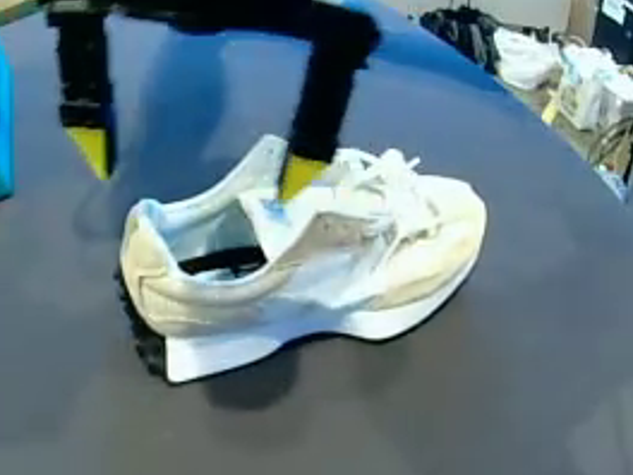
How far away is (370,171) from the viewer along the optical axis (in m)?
0.349

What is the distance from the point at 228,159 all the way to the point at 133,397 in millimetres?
270

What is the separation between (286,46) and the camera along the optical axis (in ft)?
2.314

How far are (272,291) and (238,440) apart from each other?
101mm

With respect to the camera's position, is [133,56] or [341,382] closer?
[341,382]

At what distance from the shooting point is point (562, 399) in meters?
0.348

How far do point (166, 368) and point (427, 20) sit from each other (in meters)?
2.574

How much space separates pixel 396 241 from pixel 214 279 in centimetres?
13.0

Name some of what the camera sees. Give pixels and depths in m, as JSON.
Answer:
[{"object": "shoe", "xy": [310, 253], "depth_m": 0.300}]

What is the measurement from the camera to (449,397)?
342 millimetres

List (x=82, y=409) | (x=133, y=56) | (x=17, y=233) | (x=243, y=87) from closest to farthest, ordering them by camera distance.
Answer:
(x=82, y=409), (x=17, y=233), (x=243, y=87), (x=133, y=56)

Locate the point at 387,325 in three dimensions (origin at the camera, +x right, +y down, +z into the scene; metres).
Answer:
(0.052, 0.060, 0.360)

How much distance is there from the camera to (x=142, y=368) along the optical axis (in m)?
0.339

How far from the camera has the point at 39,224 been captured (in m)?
0.441

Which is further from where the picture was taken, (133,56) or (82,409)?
(133,56)

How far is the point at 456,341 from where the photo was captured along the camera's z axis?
0.375 metres

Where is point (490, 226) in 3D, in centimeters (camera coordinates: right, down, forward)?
(16.7, -1.7, 46.4)

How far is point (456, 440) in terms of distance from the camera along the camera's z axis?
1.051ft
